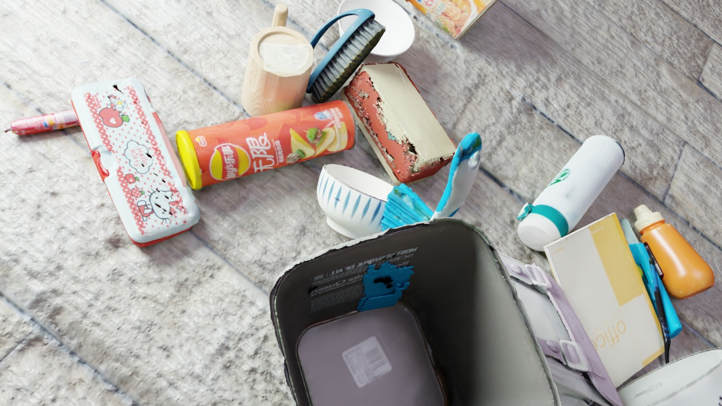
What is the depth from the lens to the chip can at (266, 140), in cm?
64.9
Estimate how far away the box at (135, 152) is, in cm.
59.2
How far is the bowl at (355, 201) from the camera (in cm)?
63.6
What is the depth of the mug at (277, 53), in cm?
68.1
